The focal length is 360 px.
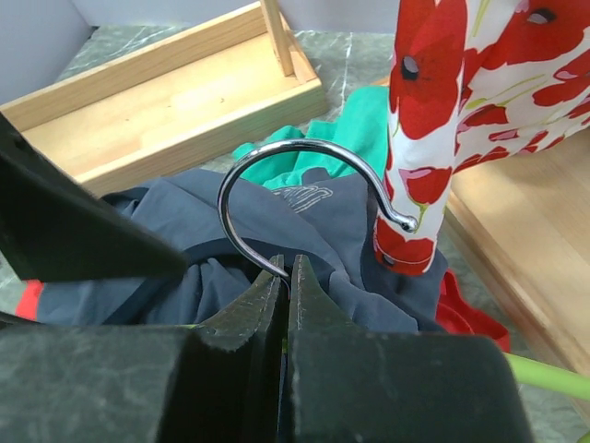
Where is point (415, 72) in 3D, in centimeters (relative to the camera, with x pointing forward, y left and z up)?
(14.8, -4.7, 6.0)

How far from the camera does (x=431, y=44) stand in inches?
5.47

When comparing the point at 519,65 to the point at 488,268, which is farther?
the point at 488,268

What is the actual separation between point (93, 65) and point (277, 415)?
792 millimetres

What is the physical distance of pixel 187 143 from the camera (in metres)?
0.479

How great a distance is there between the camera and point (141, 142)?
548 millimetres

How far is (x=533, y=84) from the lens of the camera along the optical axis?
20.9 cm

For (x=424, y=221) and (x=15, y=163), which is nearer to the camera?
(x=15, y=163)

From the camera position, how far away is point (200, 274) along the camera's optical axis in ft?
0.947

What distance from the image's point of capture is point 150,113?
0.577m

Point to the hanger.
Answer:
[305, 145]

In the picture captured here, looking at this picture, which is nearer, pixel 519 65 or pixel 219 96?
pixel 519 65

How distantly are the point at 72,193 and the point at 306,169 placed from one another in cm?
27.0

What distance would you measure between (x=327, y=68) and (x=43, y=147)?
477 millimetres

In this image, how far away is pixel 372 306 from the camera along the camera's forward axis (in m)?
0.202

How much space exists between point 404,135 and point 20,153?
0.160 meters

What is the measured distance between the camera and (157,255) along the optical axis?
0.523ft

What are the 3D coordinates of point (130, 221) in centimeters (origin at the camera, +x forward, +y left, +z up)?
(16.0, 7.6, -0.1)
